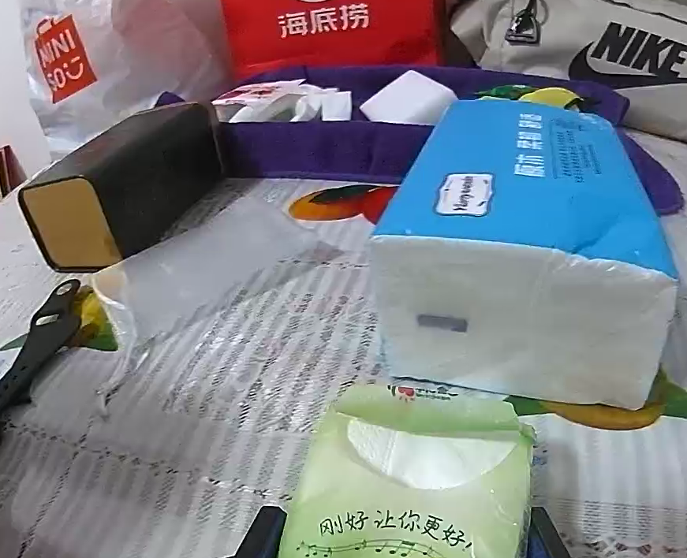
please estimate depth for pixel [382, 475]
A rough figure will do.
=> 4 inches
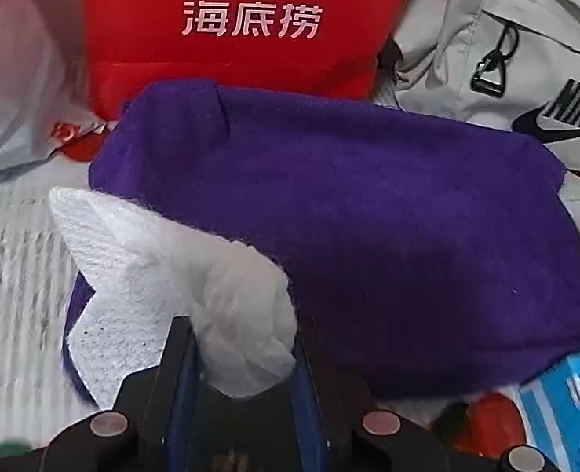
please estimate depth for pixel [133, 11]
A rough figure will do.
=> 11 inches
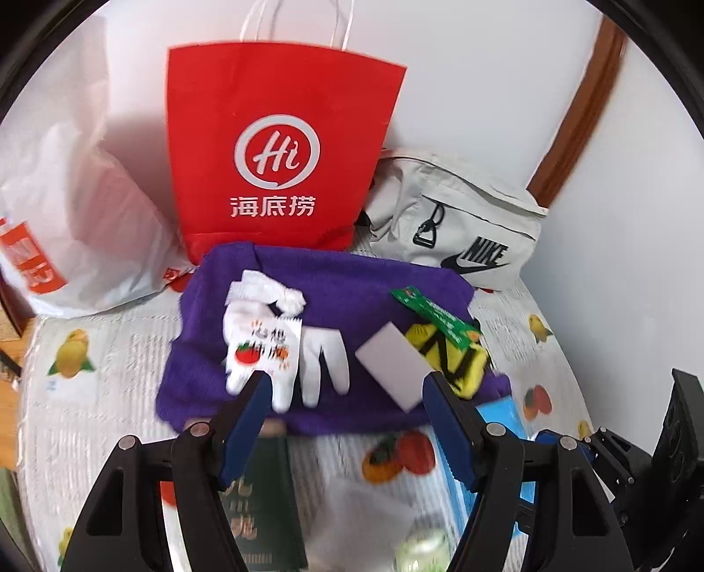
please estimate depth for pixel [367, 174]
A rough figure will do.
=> 11 inches
